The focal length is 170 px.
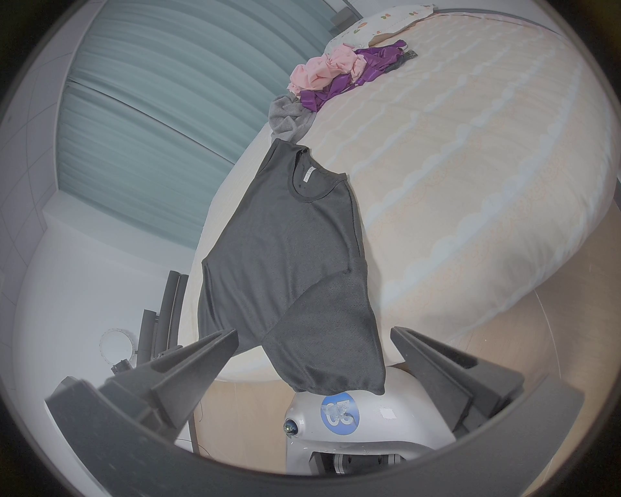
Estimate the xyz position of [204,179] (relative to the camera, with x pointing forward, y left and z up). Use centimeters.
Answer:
(157.3, 115.8, 75.8)

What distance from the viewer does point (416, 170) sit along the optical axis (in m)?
0.150

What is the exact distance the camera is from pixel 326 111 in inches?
14.64

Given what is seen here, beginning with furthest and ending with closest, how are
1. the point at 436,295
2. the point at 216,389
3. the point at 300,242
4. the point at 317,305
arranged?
the point at 216,389 > the point at 300,242 > the point at 317,305 > the point at 436,295

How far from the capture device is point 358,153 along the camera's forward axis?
224 mm

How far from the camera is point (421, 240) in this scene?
5.07 inches

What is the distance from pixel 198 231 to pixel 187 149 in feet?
3.959

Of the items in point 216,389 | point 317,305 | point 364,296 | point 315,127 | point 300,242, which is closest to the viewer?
point 364,296

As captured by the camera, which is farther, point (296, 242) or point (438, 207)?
point (296, 242)

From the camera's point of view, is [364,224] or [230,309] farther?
[230,309]

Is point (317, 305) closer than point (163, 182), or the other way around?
point (317, 305)

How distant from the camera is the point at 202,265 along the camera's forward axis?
0.638m

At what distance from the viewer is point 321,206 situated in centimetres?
23.4

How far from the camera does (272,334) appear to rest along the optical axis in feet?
0.693

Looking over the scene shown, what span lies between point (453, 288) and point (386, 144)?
0.631 ft

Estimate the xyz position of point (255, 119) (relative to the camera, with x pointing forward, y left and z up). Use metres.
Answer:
(1.250, 0.500, 1.172)

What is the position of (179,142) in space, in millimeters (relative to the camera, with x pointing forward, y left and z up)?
(1193, 1275, 1030)

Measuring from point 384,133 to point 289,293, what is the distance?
10.45 inches

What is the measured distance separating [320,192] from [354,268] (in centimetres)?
14.0

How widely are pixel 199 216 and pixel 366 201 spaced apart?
7.774 feet

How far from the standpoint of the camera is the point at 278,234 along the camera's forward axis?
294 millimetres

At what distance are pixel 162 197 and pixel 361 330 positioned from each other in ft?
7.992

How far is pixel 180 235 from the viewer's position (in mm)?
2107
